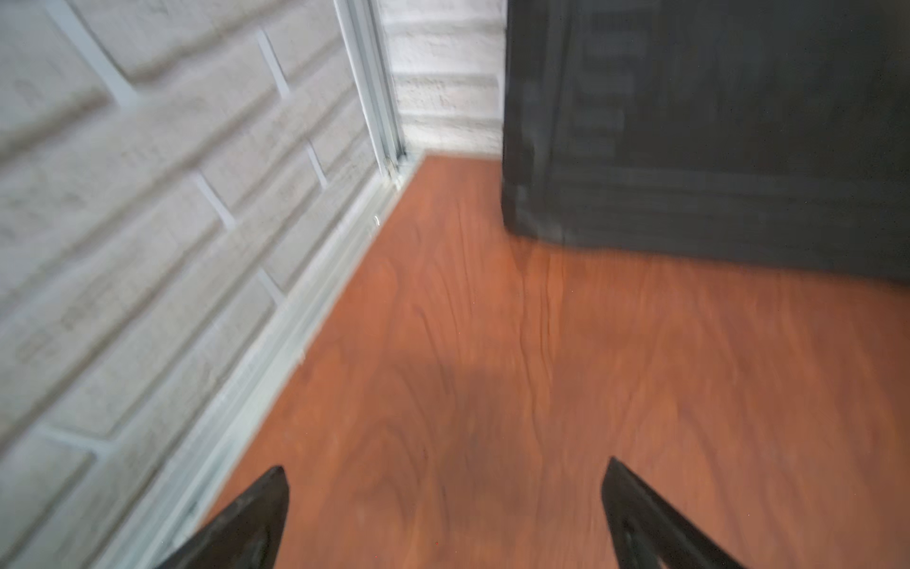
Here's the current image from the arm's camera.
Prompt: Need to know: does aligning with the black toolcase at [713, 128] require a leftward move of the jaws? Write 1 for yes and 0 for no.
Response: 0

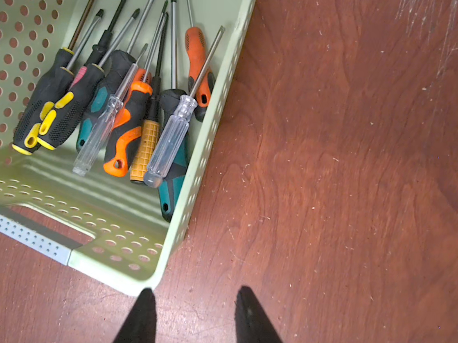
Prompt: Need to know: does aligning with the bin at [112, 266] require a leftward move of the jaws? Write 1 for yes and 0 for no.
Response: 1

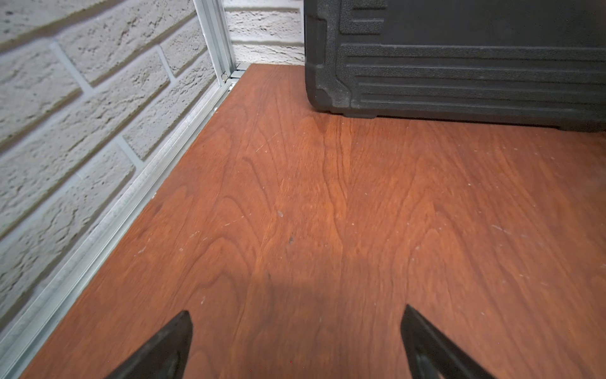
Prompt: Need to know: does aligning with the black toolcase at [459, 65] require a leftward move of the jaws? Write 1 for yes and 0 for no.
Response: 0

